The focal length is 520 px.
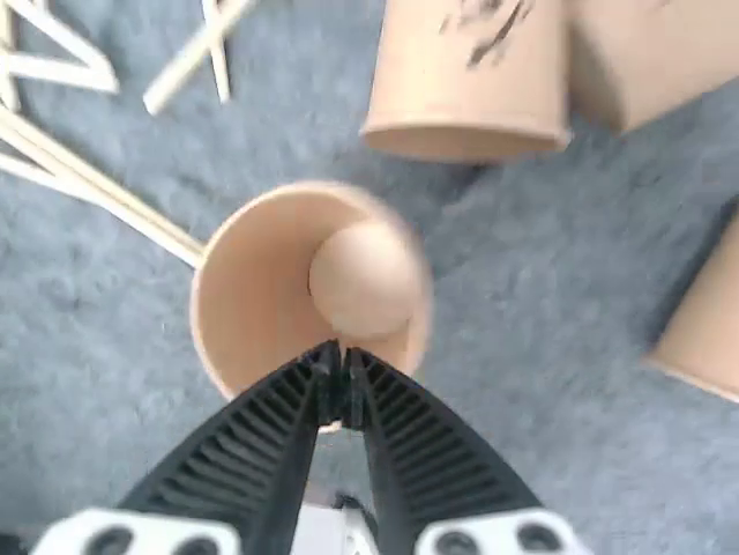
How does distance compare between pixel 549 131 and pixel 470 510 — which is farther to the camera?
pixel 549 131

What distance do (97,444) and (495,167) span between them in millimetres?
233

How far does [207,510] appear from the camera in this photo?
0.081 m

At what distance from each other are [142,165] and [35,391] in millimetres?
123

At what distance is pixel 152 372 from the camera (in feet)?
0.819

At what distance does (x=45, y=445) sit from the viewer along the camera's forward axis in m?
0.258

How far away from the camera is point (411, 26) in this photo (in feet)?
0.529

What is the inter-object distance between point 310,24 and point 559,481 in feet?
0.809

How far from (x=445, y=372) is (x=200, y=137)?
0.154m

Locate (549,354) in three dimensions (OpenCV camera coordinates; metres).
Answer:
(0.080, 0.036, 0.249)

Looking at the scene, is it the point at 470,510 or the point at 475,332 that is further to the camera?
the point at 475,332

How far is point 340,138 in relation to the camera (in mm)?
221

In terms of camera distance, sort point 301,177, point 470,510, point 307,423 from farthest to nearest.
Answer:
point 301,177, point 307,423, point 470,510

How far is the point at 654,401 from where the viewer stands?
0.843 feet

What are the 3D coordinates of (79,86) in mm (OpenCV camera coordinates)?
(-125, -80, 216)

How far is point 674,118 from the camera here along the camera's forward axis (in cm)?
22.0

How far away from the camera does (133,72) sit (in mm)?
215

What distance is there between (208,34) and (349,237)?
0.100 m

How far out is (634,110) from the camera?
0.186m

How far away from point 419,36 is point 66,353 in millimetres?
212

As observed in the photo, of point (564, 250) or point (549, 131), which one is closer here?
point (549, 131)

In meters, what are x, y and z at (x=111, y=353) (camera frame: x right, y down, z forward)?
(-0.127, 0.035, 0.247)

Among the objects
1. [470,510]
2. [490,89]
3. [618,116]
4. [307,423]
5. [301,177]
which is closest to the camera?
[470,510]
